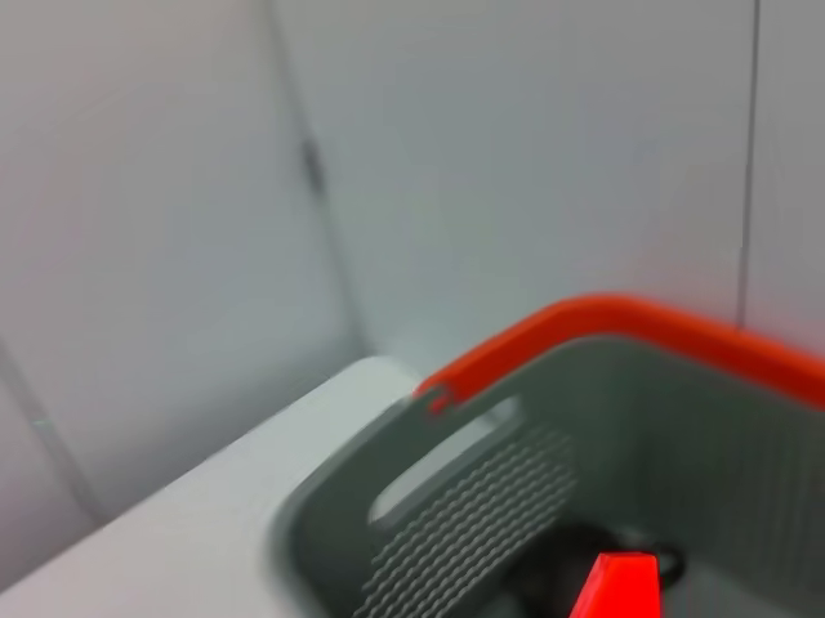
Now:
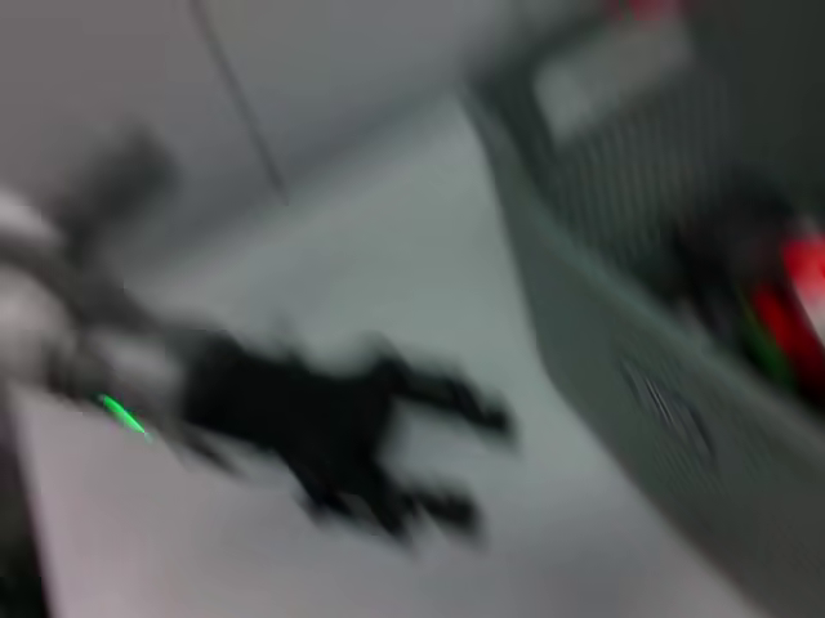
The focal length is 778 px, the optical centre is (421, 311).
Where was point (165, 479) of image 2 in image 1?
out of view
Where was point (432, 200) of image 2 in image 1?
[235, 446]
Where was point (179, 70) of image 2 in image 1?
out of view
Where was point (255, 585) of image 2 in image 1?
out of view
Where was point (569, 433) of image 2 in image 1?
out of view
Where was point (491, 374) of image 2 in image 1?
out of view
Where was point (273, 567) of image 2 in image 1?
out of view
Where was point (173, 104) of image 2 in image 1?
out of view
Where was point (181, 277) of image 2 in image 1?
out of view
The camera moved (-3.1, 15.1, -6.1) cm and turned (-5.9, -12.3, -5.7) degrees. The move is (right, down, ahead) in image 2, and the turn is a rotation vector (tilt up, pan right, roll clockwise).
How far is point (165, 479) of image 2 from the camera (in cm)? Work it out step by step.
Match in image 1: out of view, so can't triangulate
Depth by eye ~ 60.0 cm
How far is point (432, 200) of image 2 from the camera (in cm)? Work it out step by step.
Match in image 1: (235, 446)
Lens distortion: small
With the camera's turn undone = (235, 446) rotated by (5.9, 12.3, 5.7) degrees = (398, 352)
Disparity in y = 352 - 200 = 152 px
Pixels from centre = 352 - 311 = 41 px
Depth = (focal length * move down - pixels from centre * move ahead) / disparity = (778 * 15.1 - 41 * (-6.1)) / 152 = (11747.8 - (-250.1)) / 152 = 11997.9 / 152 = 78.9 cm
